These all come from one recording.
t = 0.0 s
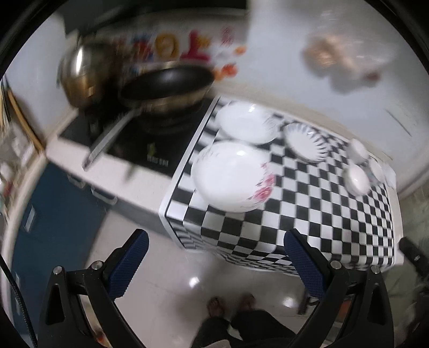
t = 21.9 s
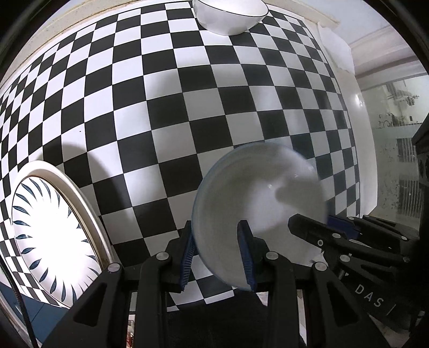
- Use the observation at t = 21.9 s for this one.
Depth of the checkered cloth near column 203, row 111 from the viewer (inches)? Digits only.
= 7.0
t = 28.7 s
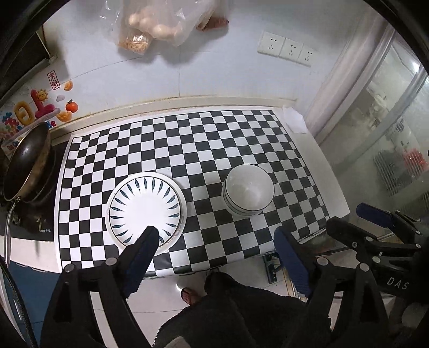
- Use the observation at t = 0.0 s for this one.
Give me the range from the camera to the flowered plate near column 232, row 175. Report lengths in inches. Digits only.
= 16.6
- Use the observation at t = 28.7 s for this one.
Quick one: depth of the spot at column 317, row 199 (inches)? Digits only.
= 18.3
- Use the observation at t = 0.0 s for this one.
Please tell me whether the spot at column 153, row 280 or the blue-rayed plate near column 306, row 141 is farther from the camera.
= spot at column 153, row 280
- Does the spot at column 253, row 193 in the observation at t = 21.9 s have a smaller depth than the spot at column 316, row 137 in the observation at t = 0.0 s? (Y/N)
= Y
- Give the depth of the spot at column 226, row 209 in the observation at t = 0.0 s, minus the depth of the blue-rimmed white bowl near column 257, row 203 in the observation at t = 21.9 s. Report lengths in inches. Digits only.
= 8.7
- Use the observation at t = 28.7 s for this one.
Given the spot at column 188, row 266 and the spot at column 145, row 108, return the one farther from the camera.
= spot at column 145, row 108
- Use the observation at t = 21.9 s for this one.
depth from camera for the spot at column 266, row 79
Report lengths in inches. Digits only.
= 7.6
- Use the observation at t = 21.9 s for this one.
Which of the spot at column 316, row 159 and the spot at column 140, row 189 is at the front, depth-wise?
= spot at column 140, row 189
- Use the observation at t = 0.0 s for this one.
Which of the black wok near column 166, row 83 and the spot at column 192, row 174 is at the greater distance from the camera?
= black wok near column 166, row 83
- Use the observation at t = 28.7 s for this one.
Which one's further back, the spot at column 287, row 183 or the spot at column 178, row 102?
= spot at column 178, row 102
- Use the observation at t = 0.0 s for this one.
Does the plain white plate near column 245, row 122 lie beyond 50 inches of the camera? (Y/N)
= N
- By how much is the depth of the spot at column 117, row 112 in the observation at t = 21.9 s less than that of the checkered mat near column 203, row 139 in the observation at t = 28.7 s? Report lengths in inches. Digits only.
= 14.3
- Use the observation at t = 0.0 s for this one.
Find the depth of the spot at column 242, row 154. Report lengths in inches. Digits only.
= 18.1
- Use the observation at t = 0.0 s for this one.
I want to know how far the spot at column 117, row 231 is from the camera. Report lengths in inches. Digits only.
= 41.1
